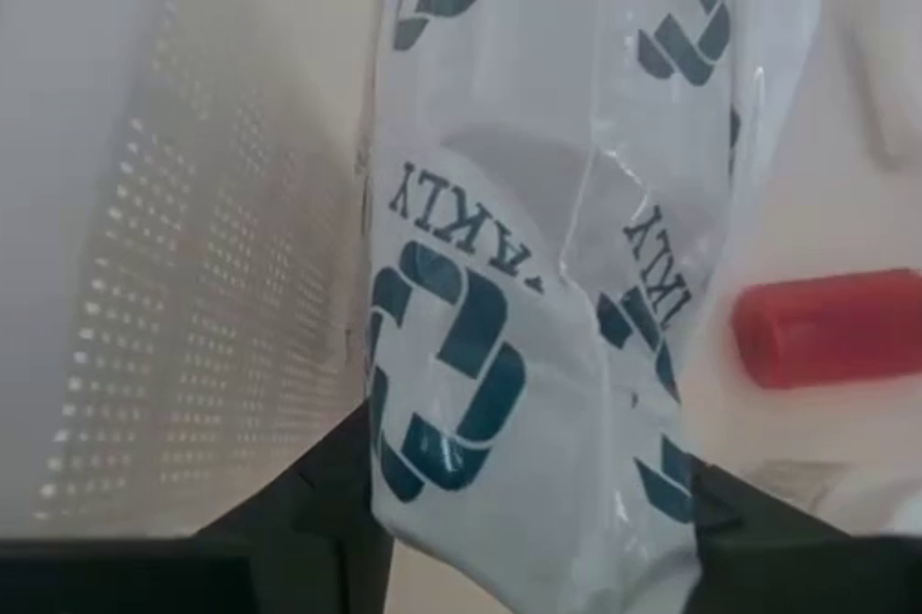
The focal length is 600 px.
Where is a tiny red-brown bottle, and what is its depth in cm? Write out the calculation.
Position in the image: (860, 327)
Edges: (860, 274), (871, 378)
Size in pixels = sqrt((871 - 860)^2 + (378 - 274)^2) = 105 px
Physical size ≈ 4.2 cm
Distance = focal length * physical size / size in pixels = 600 * 4.2 / 105 = 24.0 cm
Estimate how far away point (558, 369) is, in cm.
7.2
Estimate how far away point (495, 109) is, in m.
0.077
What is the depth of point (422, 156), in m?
0.078
